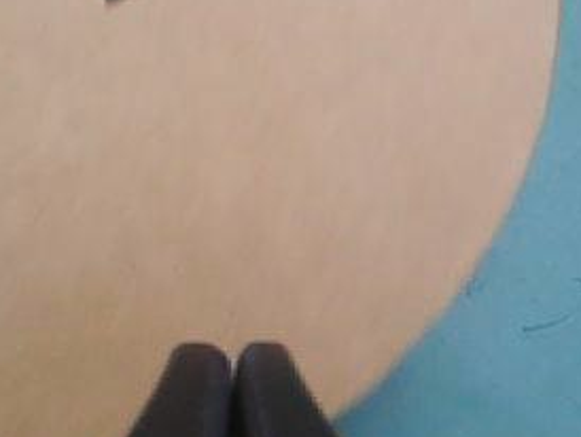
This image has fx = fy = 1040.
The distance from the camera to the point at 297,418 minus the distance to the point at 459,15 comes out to -14.7 centimeters.
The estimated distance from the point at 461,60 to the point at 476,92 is 0.8 centimeters.
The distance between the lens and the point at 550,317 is 25.9 centimeters.
